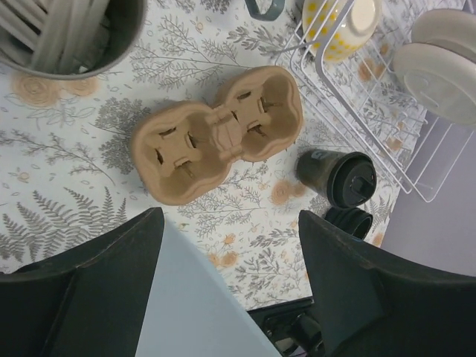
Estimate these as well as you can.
> Check the length of the black coffee cup seen at [341, 176]. Tell me briefly.
Maybe 11.9 centimetres.
> What's the camera's distance to the black coffee cup seen at [341, 176]? Tell me briefly.
Its depth is about 40.8 centimetres.
> In this image, is the black coffee cup seen at [341, 176] narrower than 6 centimetres?
nope
